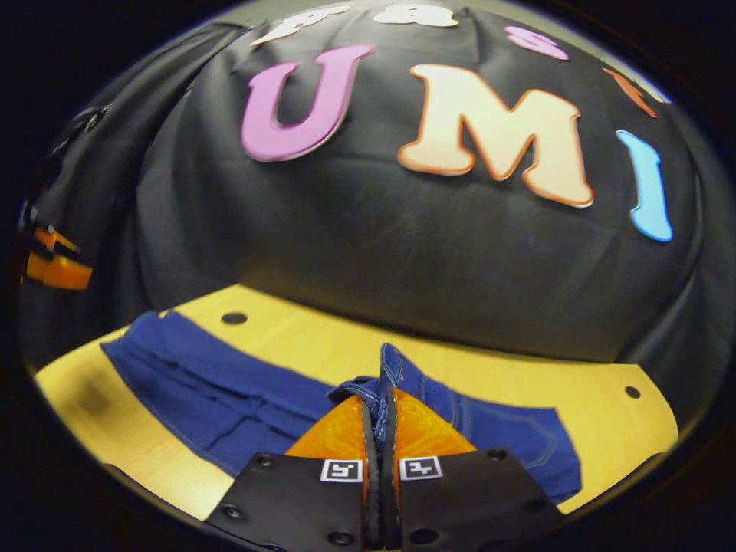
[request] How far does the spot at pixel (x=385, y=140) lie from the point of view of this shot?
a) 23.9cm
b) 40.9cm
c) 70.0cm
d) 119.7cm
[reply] b)
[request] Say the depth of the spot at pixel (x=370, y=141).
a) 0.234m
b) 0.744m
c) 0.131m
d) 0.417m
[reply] d)
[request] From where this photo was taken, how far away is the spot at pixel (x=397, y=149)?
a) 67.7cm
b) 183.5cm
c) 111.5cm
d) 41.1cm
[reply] d)
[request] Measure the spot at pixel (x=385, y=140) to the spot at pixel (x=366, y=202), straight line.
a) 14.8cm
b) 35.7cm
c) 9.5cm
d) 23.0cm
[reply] a)
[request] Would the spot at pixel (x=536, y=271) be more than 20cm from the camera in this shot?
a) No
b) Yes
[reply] b)
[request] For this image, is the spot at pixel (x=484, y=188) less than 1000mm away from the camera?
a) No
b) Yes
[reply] b)
